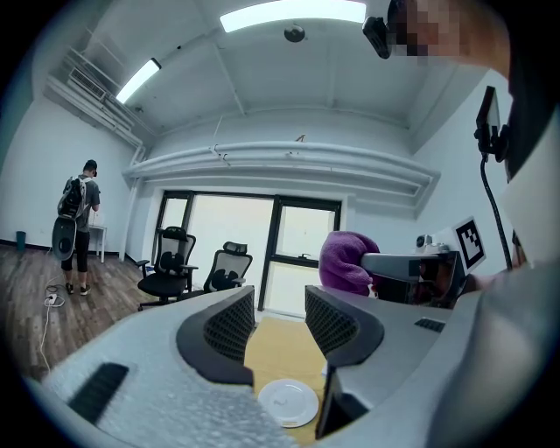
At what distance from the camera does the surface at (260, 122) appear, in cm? 177.3 cm
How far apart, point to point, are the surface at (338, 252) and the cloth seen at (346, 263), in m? 0.016 m
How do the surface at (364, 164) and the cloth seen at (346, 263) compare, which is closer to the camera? the cloth seen at (346, 263)
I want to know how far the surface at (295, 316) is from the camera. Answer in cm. 161.7 cm
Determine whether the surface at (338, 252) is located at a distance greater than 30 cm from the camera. no
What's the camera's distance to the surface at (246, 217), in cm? 200.9 cm
